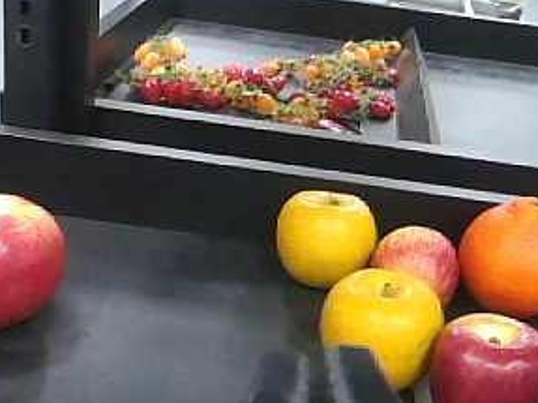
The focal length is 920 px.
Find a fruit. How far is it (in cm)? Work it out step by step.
Pixel: (387, 312)
Opposite edges: (331, 287), (430, 348)
Apparent size = √((430 - 331)² + (348 - 287)²) = 116 px
Physical size ≈ 7.9 cm
Distance from the camera = focal length × physical size / apparent size = 920 × 7.9 / 116 = 62.7 cm
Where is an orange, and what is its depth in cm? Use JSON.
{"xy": [520, 246], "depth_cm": 72.4}
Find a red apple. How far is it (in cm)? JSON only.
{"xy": [492, 360], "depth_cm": 57.5}
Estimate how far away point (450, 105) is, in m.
1.295
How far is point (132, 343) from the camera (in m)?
0.658
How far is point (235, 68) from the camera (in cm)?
122.7
